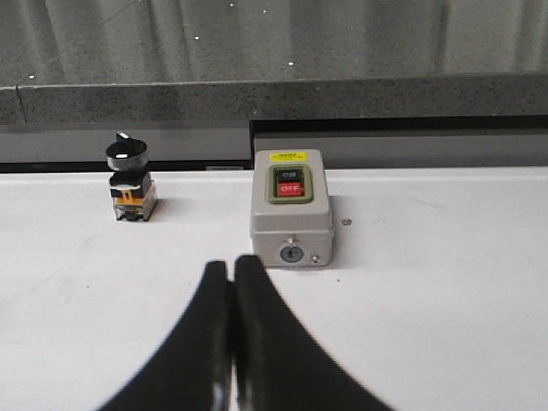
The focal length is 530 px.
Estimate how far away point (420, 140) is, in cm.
51.1
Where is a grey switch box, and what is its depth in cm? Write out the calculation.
Position in the image: (290, 208)
Edges: (251, 208), (329, 208)
Apparent size = 329 - 251 = 78 px
True size ≈ 5.5 cm
Distance = focal length · true size / apparent size = 530 · 5.5 / 78 = 37.4 cm
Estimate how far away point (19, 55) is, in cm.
62.1
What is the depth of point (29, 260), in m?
0.429
